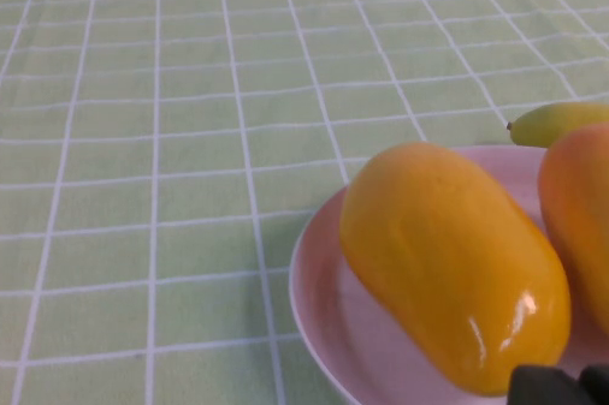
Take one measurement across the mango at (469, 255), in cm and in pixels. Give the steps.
Physical size ≈ 6.0 cm
Edges: (396, 319), (521, 210)
Apparent size = sqrt((521 - 396)^2 + (319 - 210)^2) = 166 px
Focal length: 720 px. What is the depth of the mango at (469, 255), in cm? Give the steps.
Depth = focal length * physical size / apparent size = 720 * 6.0 / 166 = 26.0 cm
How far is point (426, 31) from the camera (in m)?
0.49
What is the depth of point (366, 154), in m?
0.38
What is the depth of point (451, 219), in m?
0.25
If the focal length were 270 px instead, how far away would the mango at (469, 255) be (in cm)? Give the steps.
Depth = focal length * physical size / apparent size = 270 * 6.0 / 166 = 9.8 cm
